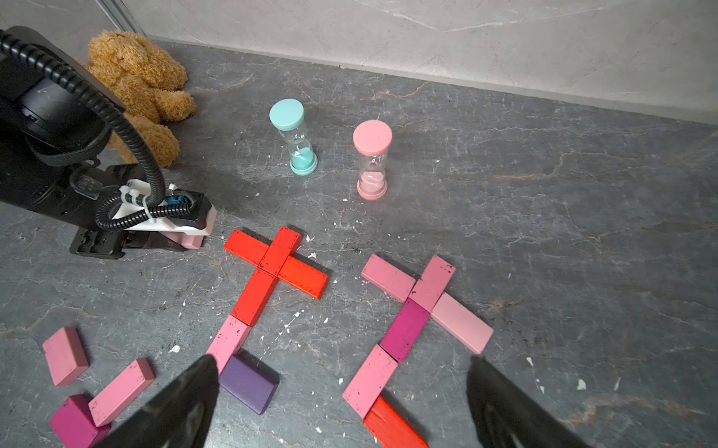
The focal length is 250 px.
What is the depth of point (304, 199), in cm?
37.5
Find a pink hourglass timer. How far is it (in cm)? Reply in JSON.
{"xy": [372, 133], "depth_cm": 28.5}
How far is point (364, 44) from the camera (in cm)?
48.0
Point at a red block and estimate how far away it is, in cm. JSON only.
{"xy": [250, 305], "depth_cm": 30.4}
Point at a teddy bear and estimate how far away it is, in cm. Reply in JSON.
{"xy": [135, 69], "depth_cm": 45.0}
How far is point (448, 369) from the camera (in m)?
0.268
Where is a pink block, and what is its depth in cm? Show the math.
Location: (125, 388)
Edge pixels: (111, 382), (130, 402)
Span in the image = √((130 − 111)² + (402 − 382)²) = 28 px
Physical span ≈ 3.2 cm
Distance = focal length × physical span / span in the image = 250 × 3.2 / 28 = 28.6 cm
